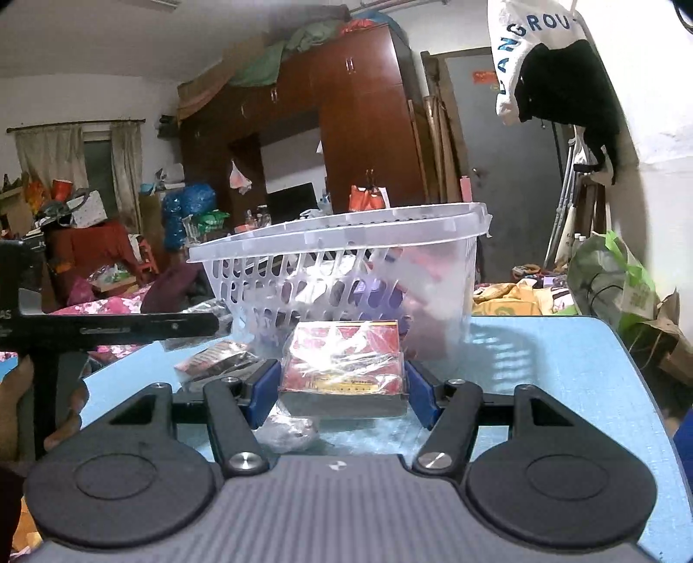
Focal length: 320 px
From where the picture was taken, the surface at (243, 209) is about 317.1 cm away.
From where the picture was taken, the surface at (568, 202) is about 133.4 cm away.
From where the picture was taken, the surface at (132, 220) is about 308.4 cm away.
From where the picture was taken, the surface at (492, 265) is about 236.8 cm away.
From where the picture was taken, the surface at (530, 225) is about 215.1 cm away.
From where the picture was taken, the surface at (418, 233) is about 19.1 cm away.
